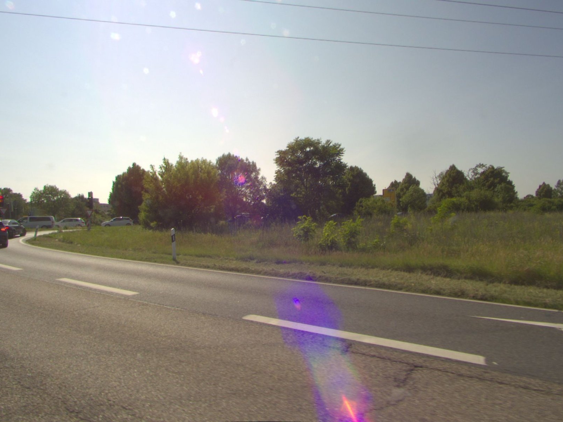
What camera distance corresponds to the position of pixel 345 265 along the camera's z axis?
1041cm

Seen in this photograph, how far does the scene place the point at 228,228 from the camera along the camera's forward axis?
106ft

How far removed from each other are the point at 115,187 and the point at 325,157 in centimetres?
3856

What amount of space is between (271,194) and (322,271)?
90.3 feet

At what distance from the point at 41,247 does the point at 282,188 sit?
24.7 meters

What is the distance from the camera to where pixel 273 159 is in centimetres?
3922

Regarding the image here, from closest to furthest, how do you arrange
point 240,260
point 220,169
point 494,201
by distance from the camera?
point 240,260 < point 220,169 < point 494,201

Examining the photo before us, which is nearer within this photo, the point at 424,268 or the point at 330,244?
the point at 424,268

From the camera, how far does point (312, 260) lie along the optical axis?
36.4 feet

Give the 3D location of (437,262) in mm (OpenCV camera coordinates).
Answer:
(4140, 1320, 9383)

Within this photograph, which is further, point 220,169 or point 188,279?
point 220,169

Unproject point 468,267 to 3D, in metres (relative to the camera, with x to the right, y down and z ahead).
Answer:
(4.75, 1.37, 9.04)

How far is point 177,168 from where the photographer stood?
3100 cm

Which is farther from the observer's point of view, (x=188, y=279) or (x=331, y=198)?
(x=331, y=198)

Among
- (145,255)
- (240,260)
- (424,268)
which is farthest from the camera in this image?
(145,255)

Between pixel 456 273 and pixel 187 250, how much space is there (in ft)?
33.9

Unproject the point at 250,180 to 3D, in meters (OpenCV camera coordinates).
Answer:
(-3.49, -3.19, 38.09)

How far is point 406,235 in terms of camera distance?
1444cm

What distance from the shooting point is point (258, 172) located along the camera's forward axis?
132 feet

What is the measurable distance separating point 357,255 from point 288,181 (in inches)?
1020

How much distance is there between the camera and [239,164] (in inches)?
1552

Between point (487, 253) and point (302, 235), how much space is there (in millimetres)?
6160

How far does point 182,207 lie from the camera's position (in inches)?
1268
